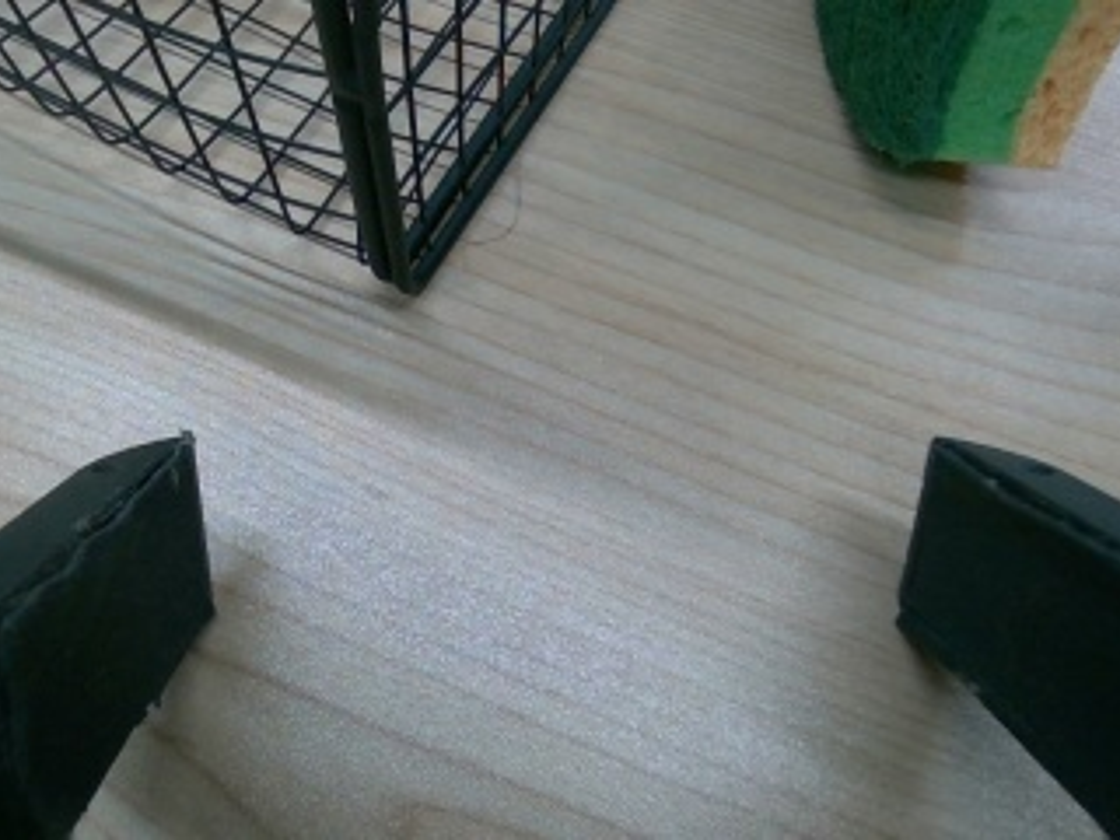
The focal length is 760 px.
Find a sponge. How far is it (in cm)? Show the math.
Position in the image: (974, 68)
Edge pixels: (834, 84), (1093, 84)
Apparent size = 1093 - 834 = 259 px
Physical size ≈ 3.9 cm
Distance from the camera = focal length · physical size / apparent size = 760 · 3.9 / 259 = 11.4 cm
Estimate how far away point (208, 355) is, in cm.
11.4
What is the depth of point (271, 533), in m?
0.102
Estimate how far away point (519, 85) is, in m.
0.134
